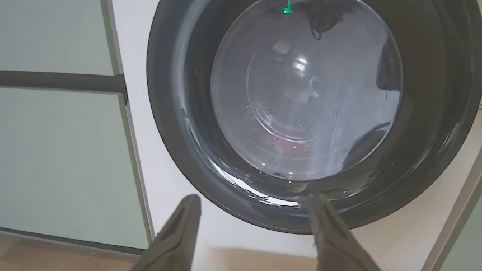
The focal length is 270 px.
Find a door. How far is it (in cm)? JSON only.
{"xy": [318, 88], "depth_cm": 43.8}
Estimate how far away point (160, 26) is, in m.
0.376
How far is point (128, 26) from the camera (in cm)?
40.9
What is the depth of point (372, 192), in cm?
45.3
